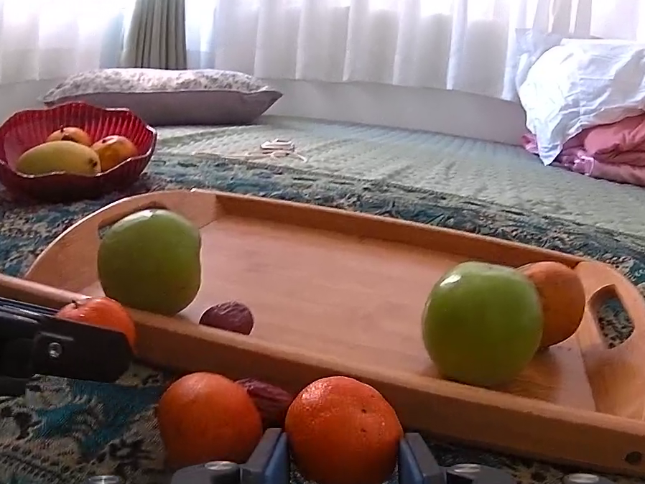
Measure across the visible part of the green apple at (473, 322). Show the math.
Actual size ≈ 5.6 cm
Edges: (423, 314), (540, 334)
Size in pixels = √((540 - 423)² + (334 - 314)²) = 119 px
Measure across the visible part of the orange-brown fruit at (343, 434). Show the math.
Actual size ≈ 3.0 cm
Edges: (319, 483), (368, 385)
Size in pixels = √((368 - 319)² + (483 - 385)²) = 110 px
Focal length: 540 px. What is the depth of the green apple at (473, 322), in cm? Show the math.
Depth = focal length × actual size / size in pixels = 540 × 5.6 / 119 = 25.4 cm
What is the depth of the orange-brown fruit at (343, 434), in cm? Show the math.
Depth = focal length × actual size / size in pixels = 540 × 3.0 / 110 = 14.7 cm
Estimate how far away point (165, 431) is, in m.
0.18
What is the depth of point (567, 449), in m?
0.20
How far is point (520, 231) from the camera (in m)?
0.54
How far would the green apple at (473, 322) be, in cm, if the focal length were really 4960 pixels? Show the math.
Depth = focal length × actual size / size in pixels = 4960 × 5.6 / 119 = 233.4 cm
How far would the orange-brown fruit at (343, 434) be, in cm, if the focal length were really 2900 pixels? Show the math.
Depth = focal length × actual size / size in pixels = 2900 × 3.0 / 110 = 79.1 cm
